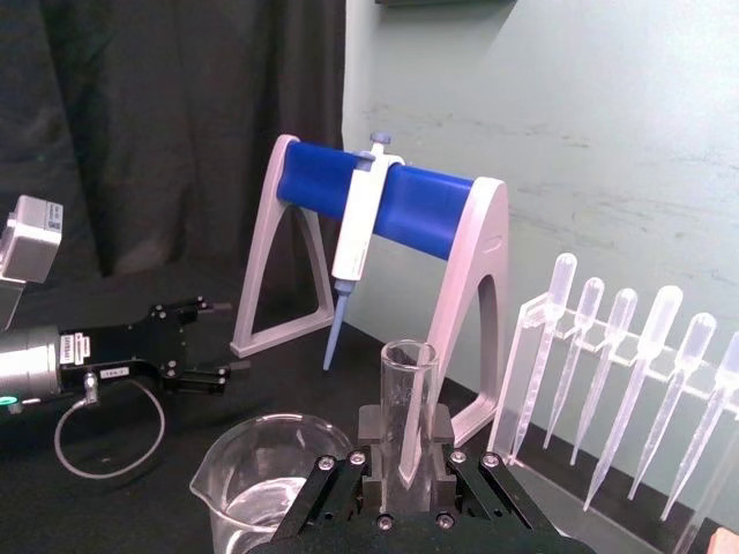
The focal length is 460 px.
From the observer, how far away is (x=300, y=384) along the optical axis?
0.560m

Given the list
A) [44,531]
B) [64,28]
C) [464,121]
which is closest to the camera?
[44,531]

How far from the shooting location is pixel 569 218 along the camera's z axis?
0.718 m

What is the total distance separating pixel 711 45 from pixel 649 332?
1.506 feet

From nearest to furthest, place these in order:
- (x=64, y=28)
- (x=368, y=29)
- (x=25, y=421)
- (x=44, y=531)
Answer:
(x=44, y=531) < (x=25, y=421) < (x=64, y=28) < (x=368, y=29)

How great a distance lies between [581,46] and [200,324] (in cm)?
67.3

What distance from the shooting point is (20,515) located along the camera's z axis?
0.369 meters

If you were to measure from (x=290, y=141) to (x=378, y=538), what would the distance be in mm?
495

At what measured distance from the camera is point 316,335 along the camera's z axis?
67.0 cm

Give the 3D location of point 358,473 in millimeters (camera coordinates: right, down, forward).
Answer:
(-3, 57, 131)

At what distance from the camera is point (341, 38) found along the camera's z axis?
863 millimetres

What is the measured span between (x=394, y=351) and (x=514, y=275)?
72.3 centimetres

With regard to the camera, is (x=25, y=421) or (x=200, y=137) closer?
(x=25, y=421)

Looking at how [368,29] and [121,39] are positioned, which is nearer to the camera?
[121,39]

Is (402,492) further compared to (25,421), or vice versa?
(25,421)

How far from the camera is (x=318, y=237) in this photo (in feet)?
2.034

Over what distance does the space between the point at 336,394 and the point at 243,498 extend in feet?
0.780

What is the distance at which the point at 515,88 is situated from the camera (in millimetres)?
714

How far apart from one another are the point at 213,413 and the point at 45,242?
0.278m

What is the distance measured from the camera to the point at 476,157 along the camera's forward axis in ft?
2.612

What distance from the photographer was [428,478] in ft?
0.464

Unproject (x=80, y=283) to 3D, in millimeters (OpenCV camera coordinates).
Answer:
(-476, 9, 745)

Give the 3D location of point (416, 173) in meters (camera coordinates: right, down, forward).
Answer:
(0.043, -0.094, 0.409)
